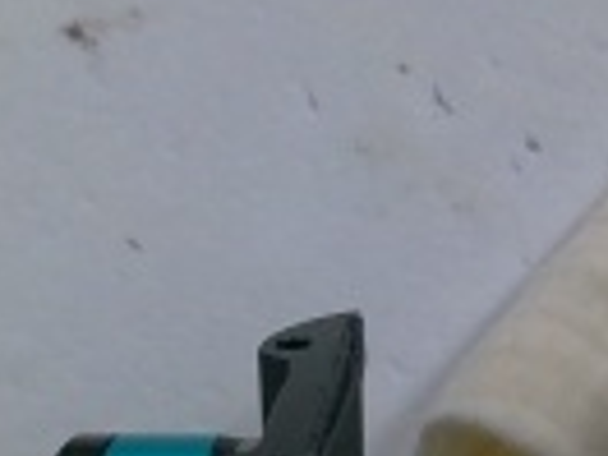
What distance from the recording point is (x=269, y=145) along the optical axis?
158 millimetres

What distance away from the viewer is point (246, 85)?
0.542ft

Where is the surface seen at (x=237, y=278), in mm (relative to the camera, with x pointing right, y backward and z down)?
(-9, -142, 7)

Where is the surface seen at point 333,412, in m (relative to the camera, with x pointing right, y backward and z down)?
(0.003, -0.080, 0.015)

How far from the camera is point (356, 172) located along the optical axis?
15.5 cm

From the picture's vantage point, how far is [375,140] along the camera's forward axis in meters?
0.16

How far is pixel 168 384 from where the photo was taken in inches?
5.16

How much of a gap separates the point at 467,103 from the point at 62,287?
71 mm

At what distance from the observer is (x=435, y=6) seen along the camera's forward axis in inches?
7.08

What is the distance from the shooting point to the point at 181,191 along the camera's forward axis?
151 mm

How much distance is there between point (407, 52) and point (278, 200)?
39 mm

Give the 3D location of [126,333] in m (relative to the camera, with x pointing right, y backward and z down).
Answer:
(-0.023, -0.135, 0.014)

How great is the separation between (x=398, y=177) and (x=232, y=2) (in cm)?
4.6

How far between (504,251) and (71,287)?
61 mm

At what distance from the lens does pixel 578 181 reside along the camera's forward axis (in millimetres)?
155

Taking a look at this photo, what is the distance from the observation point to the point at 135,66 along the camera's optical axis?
0.548 ft

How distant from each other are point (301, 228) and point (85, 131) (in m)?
0.04

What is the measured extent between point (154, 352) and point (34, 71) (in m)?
0.06
